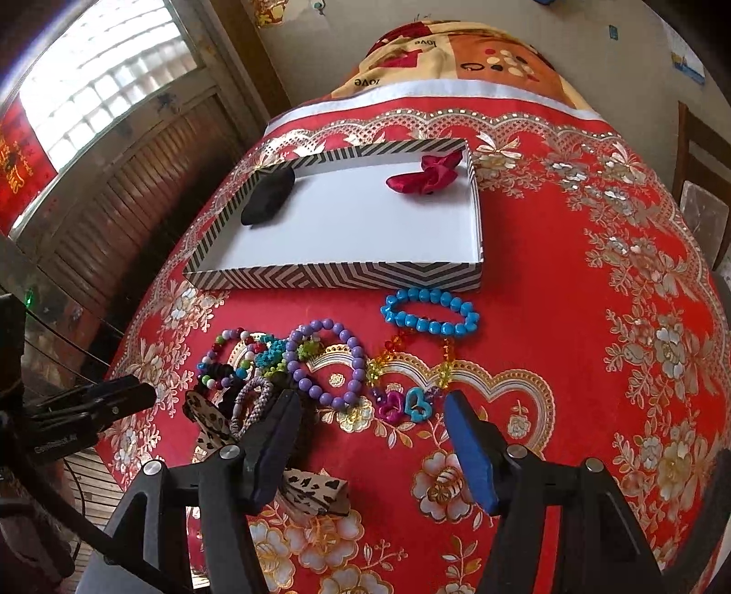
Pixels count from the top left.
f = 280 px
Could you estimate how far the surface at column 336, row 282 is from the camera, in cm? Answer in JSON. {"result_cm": 23.9}
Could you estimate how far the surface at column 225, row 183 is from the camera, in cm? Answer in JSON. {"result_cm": 48.2}
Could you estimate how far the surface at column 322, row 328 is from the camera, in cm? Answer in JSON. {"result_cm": 22.2}
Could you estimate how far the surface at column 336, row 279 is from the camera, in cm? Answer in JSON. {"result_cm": 23.6}
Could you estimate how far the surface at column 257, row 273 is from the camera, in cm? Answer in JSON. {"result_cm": 25.0}
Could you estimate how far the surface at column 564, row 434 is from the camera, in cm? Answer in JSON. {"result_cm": 14.5}
